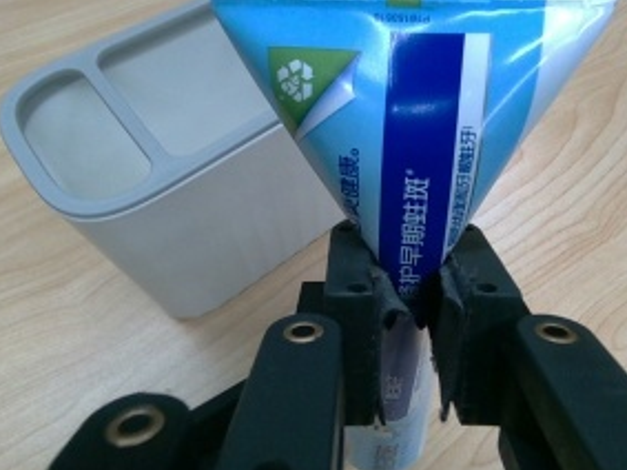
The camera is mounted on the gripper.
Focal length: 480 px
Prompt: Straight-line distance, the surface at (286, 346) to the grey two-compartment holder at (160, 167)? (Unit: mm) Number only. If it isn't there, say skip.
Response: 112

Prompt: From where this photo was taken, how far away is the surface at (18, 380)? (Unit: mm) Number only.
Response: 247

